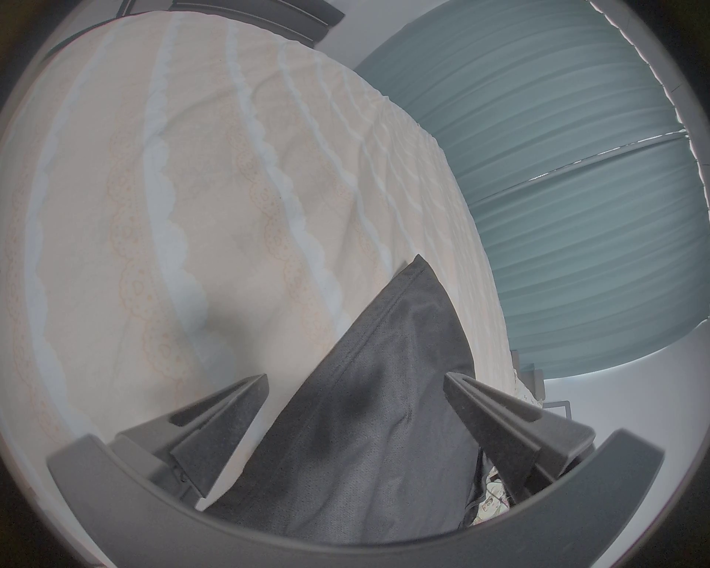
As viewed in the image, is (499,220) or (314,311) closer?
(314,311)

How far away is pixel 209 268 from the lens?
0.263 ft

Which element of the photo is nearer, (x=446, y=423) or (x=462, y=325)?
(x=446, y=423)

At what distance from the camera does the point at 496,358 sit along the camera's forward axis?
1.850 feet

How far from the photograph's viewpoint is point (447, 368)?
0.663ft

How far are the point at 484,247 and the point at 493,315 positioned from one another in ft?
2.695

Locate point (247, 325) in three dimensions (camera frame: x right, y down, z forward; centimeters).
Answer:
(-5.3, 2.1, 8.8)

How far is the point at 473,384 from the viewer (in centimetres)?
7.1

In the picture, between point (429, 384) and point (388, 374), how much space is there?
0.230 ft

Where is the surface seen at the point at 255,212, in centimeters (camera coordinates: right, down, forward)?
(-5.9, -4.3, 10.3)

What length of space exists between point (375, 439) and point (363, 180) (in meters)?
0.241

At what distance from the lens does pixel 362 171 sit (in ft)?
0.662

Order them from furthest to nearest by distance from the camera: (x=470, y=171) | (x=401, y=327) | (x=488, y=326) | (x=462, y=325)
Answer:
(x=470, y=171), (x=488, y=326), (x=462, y=325), (x=401, y=327)

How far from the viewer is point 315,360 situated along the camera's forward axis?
0.109 metres

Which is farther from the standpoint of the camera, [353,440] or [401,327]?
[401,327]

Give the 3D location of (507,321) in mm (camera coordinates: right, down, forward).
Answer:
(1266, 306, 1305)

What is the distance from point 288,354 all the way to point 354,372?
0.150ft

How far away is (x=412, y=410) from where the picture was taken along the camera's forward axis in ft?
0.480

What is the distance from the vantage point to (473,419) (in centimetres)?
5.9

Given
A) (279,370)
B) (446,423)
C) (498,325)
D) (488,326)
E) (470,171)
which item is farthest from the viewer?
(470,171)

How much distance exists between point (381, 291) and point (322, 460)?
0.422ft

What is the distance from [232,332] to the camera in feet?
0.268

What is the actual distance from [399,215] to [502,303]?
1.556 m
